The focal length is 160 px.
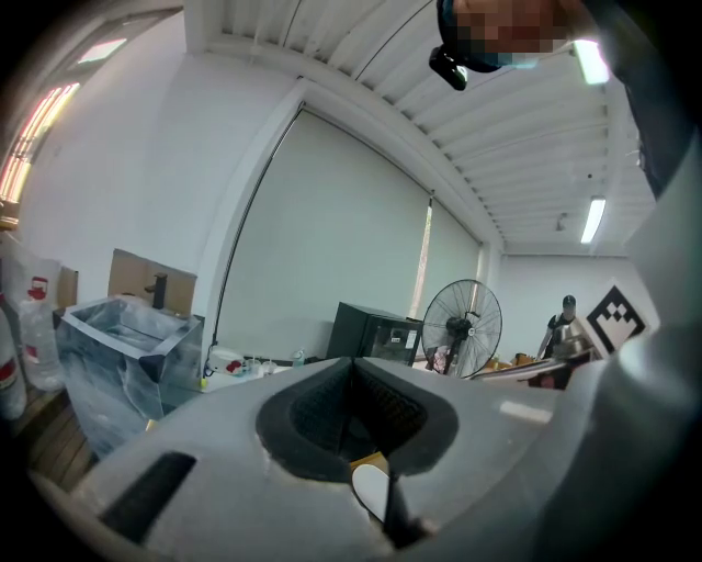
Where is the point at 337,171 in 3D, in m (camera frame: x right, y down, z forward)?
(-0.120, -0.910, 1.292)

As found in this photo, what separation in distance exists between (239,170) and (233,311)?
2.942ft

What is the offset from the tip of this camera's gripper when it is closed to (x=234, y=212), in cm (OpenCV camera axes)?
(-65.9, -41.2, 66.7)

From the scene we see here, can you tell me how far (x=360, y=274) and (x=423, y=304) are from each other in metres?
0.992

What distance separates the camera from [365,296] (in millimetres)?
1475

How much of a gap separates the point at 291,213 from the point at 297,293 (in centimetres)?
59.5

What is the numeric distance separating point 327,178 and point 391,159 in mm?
837

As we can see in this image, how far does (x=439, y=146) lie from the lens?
1535 mm

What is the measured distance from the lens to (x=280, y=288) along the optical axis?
1126 millimetres

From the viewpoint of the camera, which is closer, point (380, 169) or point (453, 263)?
point (380, 169)

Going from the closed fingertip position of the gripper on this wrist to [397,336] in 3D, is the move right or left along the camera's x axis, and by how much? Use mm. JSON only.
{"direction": "right", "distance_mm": 238}

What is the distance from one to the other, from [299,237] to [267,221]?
263mm

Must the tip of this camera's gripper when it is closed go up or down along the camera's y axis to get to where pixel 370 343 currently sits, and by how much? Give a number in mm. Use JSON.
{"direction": "down", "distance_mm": 266}

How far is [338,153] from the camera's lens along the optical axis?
128.4cm

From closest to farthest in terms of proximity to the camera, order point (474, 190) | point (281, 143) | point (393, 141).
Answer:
point (281, 143)
point (393, 141)
point (474, 190)

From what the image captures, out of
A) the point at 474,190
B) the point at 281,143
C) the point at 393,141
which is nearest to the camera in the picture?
the point at 281,143

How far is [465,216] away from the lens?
2220 millimetres

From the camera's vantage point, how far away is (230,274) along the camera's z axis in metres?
0.964

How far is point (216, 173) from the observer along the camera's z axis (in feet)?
2.348

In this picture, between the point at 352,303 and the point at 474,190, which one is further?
the point at 474,190

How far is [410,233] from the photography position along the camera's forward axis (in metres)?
1.735

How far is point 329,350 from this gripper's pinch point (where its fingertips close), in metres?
1.077

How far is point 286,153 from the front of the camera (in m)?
1.080

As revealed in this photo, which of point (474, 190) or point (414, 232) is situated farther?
point (474, 190)

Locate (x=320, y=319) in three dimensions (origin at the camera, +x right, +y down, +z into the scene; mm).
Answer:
(-241, 345, 1280)

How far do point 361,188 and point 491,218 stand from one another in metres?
2.749

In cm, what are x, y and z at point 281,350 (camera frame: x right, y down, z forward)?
(-52.8, 56.2, 113.8)
